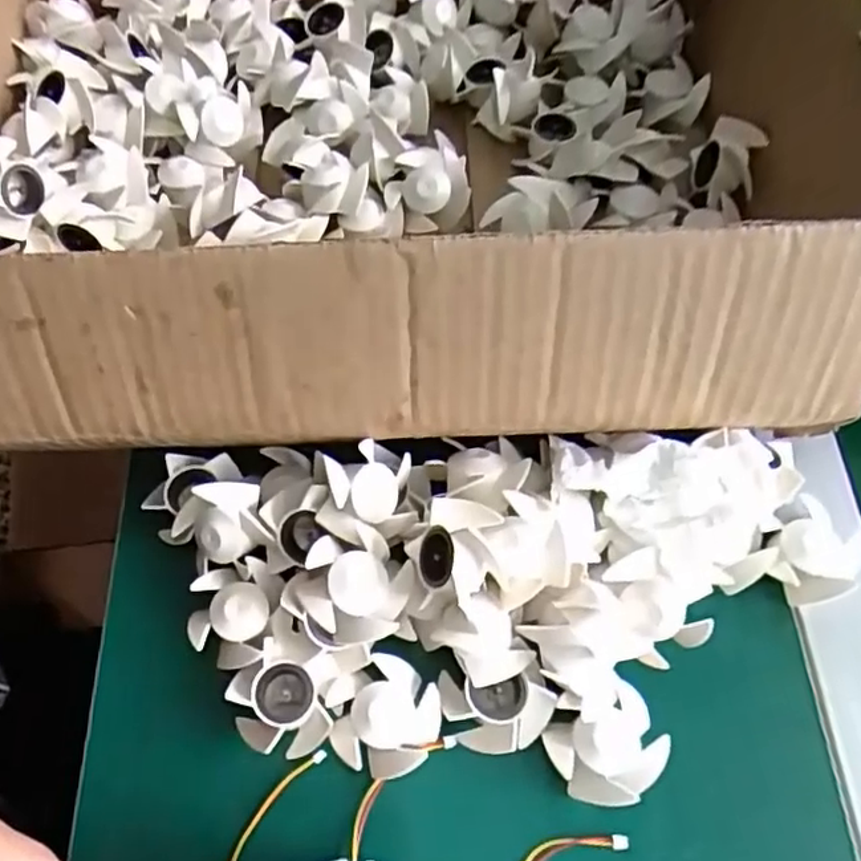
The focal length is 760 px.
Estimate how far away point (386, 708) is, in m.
0.289
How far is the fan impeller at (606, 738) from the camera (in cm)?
29.2
